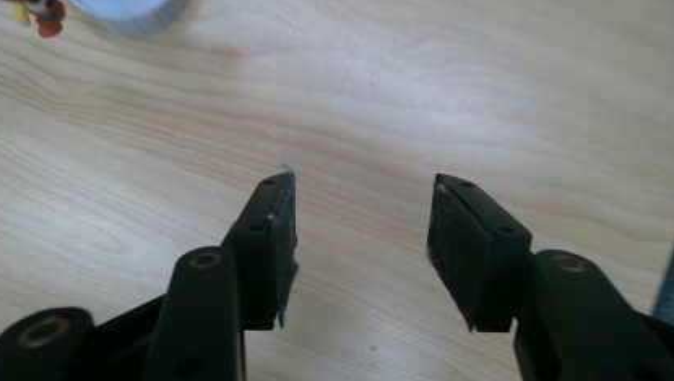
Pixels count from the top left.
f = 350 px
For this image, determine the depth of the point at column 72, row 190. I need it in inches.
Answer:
6.7 inches, roughly.
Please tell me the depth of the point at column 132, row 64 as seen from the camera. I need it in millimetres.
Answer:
Depth: 171 millimetres.
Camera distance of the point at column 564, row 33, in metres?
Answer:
0.193 metres or so.
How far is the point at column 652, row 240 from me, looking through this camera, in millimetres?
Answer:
199 millimetres.
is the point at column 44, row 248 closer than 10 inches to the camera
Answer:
yes
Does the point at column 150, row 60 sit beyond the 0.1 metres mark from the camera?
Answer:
yes
